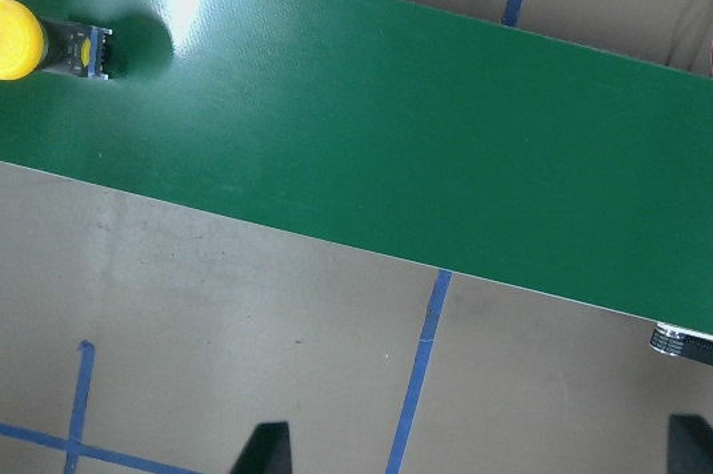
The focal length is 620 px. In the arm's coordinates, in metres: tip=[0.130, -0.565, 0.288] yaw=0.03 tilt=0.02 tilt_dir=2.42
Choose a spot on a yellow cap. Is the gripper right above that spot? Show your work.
Yellow cap: pixel (21, 35)
Where the gripper would land: (456, 268)
Error right in the picture ≈ -0.212 m
Error up in the picture ≈ 0.134 m
Picture right, in the arm's axes = (cos(yaw), sin(yaw)) = (cos(0.03), sin(0.03)) = (1.000, 0.030)
Picture up, in the arm's axes = (-sin(yaw), cos(yaw)) = (-0.030, 1.000)
Move = error right · picture right + error up · picture up = -0.212 · (1.000, 0.030) + 0.134 · (-0.030, 1.000) = (-0.216, 0.128) m
Target = tip + move = (0.130, -0.565) + (-0.216, 0.128) = (-0.086, -0.437) m
Distance to move = √((-0.216)² + 0.128²) = 0.251 m
Lined up (within 0.02 m)? 0.251 ≥ 0.02, so no
